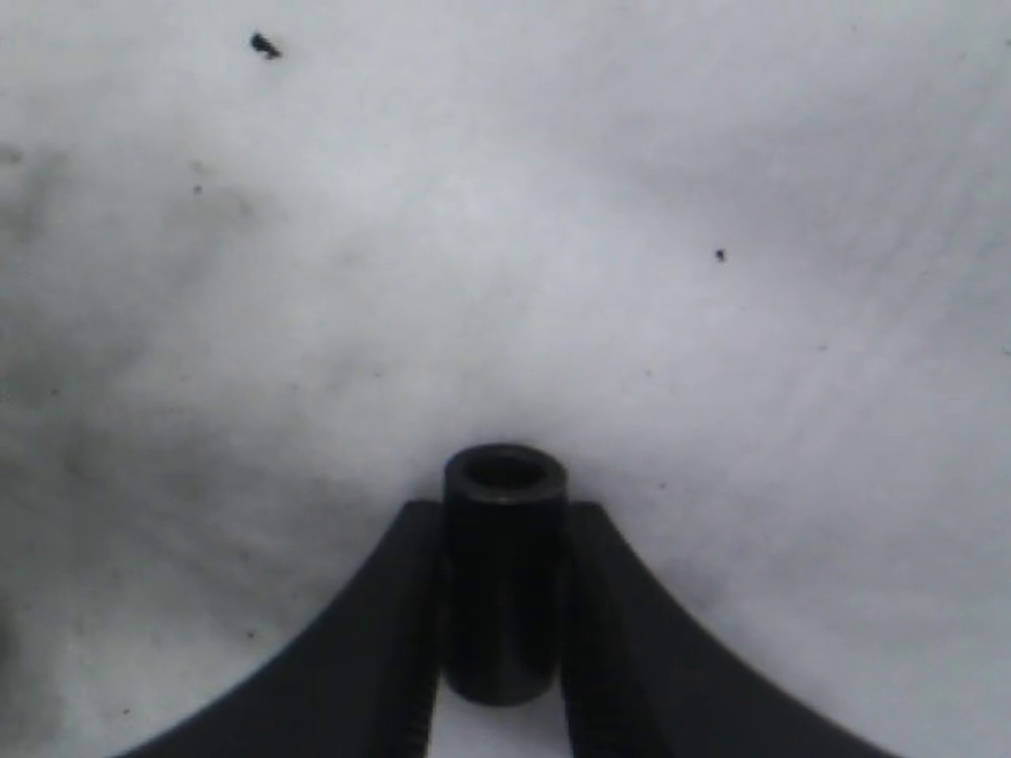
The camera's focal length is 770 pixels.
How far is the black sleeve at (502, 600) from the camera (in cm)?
10.6
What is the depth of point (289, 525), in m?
0.125
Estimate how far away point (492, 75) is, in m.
0.105
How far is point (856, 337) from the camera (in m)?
0.110
